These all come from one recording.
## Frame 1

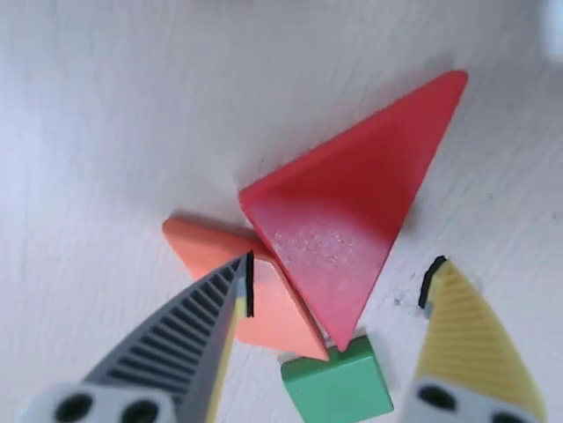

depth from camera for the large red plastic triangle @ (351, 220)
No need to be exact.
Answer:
Approximately 12 centimeters
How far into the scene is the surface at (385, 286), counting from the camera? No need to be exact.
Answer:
Approximately 14 centimeters
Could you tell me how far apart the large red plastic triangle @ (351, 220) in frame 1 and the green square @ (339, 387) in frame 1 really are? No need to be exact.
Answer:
Approximately 7 centimeters
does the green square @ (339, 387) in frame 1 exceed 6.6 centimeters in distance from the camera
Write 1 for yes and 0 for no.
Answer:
1
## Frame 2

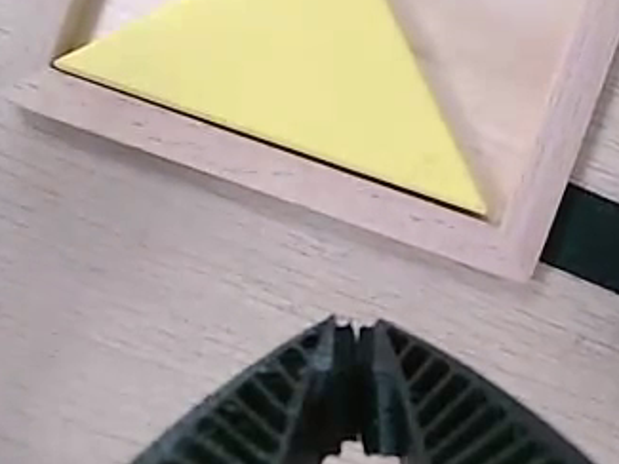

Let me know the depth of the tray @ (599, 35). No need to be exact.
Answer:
Approximately 18 centimeters
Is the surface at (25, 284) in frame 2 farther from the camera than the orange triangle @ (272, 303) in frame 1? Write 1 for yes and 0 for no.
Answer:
1
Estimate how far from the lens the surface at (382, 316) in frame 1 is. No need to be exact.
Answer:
Approximately 14 centimeters
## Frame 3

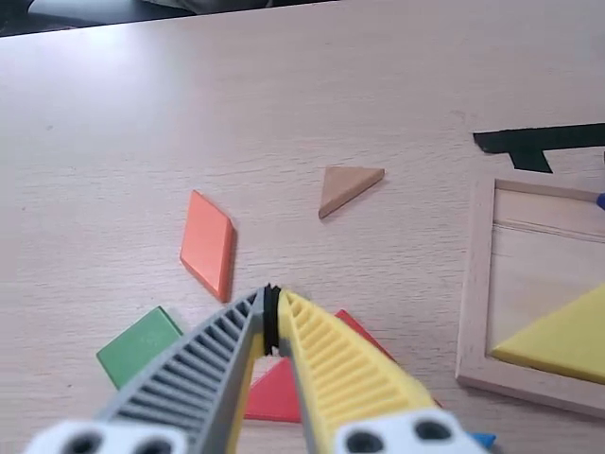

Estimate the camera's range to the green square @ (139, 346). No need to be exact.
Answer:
Approximately 20 centimeters
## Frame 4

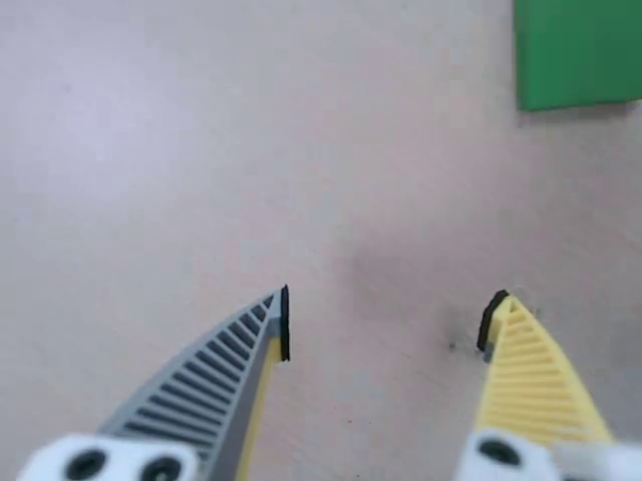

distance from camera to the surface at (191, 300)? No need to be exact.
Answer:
Approximately 16 centimeters
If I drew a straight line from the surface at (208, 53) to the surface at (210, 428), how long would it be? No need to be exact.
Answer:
Approximately 10 centimeters
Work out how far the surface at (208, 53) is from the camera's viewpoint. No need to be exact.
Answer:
Approximately 13 centimeters
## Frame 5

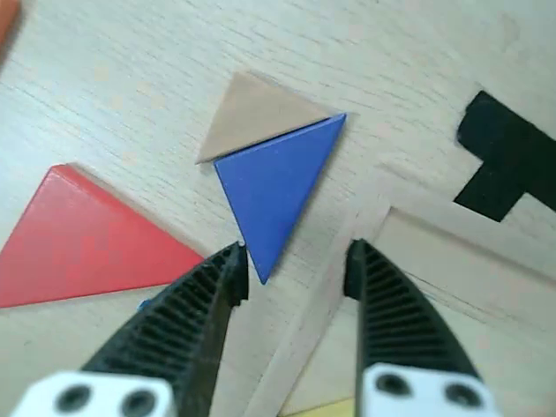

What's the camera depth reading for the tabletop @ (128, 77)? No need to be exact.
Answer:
Approximately 14 centimeters
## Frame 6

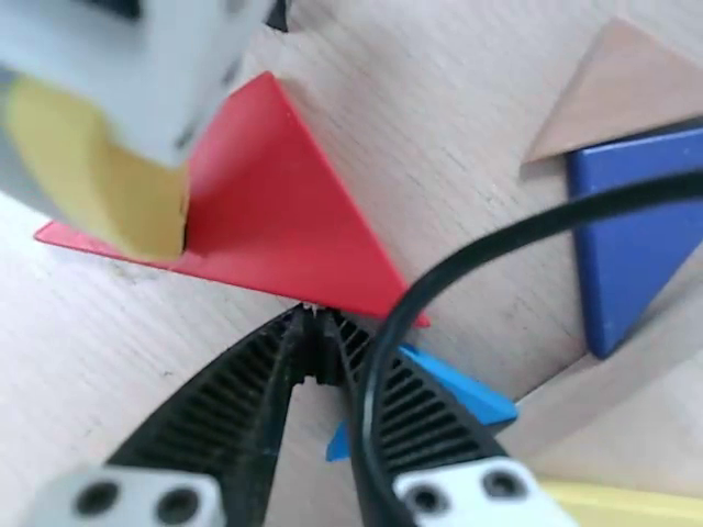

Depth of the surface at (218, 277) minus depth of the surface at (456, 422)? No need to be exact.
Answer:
Approximately 3 centimeters
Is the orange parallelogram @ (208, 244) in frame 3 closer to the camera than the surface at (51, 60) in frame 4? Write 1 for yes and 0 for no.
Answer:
0
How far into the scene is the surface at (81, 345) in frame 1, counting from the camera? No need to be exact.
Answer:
Approximately 14 centimeters
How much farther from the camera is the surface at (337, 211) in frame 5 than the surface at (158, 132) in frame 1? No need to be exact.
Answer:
4 centimeters
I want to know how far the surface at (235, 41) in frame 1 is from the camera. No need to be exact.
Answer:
Approximately 10 centimeters
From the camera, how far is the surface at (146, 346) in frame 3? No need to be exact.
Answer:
Approximately 20 centimeters
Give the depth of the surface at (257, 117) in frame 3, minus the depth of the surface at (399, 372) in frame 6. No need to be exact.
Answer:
19 centimeters
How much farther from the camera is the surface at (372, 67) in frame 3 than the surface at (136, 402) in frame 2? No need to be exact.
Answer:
11 centimeters
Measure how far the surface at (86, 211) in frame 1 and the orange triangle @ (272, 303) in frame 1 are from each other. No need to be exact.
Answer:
Approximately 6 centimeters
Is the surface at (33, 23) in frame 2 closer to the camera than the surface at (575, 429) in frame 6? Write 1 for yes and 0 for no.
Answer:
0
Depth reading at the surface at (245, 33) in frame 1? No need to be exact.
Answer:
Approximately 10 centimeters
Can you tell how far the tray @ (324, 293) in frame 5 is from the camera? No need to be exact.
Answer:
Approximately 15 centimeters
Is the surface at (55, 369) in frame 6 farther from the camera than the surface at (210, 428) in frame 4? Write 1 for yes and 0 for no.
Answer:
1
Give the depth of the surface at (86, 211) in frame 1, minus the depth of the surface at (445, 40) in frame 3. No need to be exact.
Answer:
-20 centimeters
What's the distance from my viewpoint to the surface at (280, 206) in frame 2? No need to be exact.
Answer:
Approximately 19 centimeters
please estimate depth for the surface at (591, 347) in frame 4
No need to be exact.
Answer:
Approximately 16 centimeters
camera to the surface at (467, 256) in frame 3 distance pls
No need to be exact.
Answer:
Approximately 22 centimeters
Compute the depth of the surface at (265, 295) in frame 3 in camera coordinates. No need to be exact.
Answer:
Approximately 13 centimeters
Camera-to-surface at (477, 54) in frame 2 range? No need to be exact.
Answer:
Approximately 19 centimeters
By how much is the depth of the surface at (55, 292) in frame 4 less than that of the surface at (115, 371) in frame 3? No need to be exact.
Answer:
4 centimeters
